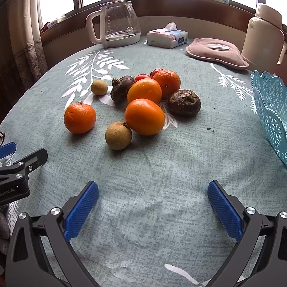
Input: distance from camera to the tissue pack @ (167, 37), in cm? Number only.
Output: 30.5
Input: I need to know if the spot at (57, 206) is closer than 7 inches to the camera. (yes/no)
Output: yes
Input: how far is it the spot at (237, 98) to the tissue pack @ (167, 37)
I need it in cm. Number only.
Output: 28.2
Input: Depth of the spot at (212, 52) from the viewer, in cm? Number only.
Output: 24.7
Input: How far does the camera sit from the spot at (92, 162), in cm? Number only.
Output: 12.9
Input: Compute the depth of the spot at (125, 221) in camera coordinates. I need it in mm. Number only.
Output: 95
